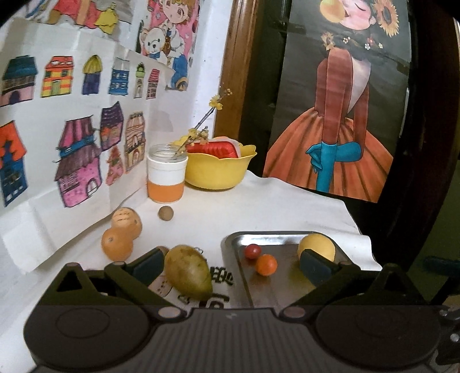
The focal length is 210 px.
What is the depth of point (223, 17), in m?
0.475
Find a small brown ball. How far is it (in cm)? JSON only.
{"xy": [165, 213], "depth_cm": 36.7}
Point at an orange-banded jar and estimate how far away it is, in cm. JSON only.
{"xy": [166, 174], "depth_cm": 39.5}
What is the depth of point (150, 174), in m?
0.401
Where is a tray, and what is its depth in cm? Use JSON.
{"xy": [230, 244], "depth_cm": 32.4}
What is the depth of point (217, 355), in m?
0.041
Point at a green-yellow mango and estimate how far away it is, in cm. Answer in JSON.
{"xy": [188, 271], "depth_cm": 21.9}
